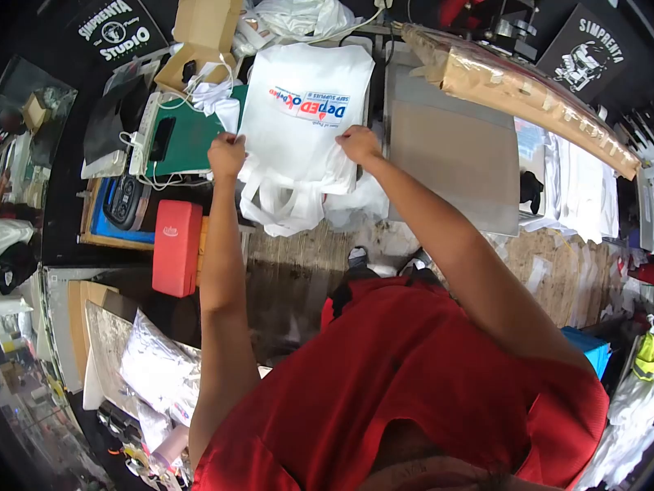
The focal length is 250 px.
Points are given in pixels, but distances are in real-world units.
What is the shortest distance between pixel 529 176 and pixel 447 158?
15.89 inches

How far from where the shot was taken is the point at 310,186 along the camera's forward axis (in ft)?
1.997

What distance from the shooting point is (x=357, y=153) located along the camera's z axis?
45.4cm

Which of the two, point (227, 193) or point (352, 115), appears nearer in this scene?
point (227, 193)

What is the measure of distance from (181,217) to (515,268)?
6.486 ft

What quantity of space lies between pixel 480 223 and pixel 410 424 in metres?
0.551

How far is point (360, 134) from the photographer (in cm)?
46.5

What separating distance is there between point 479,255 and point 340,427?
0.815 feet

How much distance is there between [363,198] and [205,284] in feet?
3.875

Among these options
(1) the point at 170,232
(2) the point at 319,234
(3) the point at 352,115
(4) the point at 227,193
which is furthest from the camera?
(2) the point at 319,234

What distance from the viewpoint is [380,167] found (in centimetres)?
42.5

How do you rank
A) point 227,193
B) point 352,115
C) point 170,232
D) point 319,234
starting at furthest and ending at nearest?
point 319,234 > point 170,232 > point 352,115 > point 227,193

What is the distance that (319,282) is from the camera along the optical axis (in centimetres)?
145.5

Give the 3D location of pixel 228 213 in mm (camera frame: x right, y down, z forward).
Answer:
(-175, -56, 425)

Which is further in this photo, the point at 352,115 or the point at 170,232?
the point at 170,232

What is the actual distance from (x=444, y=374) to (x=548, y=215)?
861mm

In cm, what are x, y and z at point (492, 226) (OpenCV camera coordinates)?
(42.7, -4.8, 55.3)

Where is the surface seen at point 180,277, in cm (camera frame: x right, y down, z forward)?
(-59.2, 13.2, 89.1)

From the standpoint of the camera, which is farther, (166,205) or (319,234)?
(319,234)

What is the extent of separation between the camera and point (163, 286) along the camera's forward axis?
90.2cm

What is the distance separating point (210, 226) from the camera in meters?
0.408

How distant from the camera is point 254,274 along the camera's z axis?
1478mm

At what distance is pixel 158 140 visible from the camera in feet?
2.331
